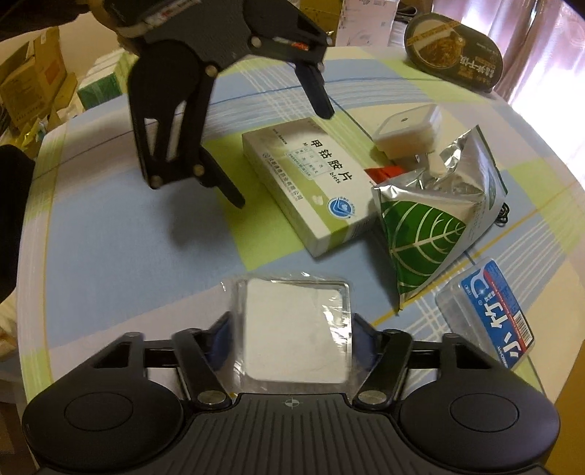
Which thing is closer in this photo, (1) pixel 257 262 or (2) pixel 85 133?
(1) pixel 257 262

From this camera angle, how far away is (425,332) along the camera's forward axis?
164 mm

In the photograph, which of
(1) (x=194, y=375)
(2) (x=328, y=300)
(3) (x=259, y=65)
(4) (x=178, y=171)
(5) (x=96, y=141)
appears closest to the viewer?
(1) (x=194, y=375)

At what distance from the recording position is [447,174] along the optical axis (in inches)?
7.22

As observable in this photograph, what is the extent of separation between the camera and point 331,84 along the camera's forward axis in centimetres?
32.9

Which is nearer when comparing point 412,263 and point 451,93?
point 412,263

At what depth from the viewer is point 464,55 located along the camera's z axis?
351mm

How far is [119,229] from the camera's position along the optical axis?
0.188 metres

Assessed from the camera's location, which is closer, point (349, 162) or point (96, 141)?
point (349, 162)

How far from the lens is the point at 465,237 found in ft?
0.566

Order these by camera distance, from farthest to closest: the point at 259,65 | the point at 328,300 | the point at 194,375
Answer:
1. the point at 259,65
2. the point at 328,300
3. the point at 194,375

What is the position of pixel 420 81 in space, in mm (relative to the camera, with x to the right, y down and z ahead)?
(216, -268, 376)

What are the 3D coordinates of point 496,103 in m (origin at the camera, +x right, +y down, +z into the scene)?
(0.418, -0.282, 0.397)

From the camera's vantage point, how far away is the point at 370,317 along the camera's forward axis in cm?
16.9

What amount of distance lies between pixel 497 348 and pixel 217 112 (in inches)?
13.20

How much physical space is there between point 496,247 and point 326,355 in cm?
20.6

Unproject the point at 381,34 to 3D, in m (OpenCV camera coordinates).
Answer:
(0.425, -0.978, 1.001)

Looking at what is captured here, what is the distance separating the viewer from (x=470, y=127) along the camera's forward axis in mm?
317

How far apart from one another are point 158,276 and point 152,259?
0.015 metres

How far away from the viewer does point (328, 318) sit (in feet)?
0.412

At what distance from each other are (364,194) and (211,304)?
0.130 metres

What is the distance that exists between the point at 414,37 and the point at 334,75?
20.0cm
